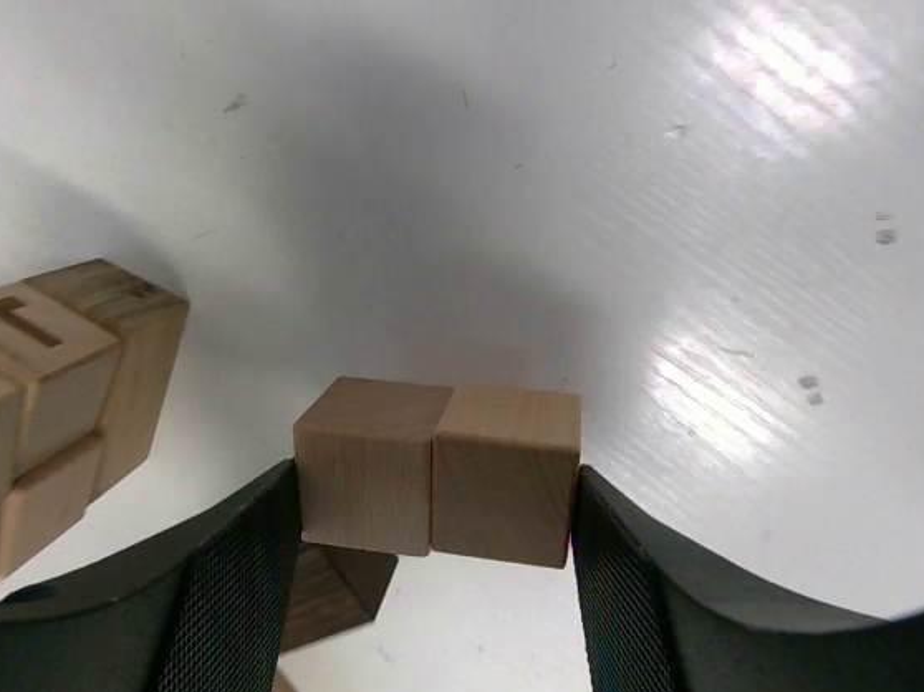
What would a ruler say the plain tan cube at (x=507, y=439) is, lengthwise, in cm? Looks like 4.1 centimeters.
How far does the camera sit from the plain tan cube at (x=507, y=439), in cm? I'd say 13.2 centimeters.
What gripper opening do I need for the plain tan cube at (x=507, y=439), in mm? Around 29 millimeters, I'd say.
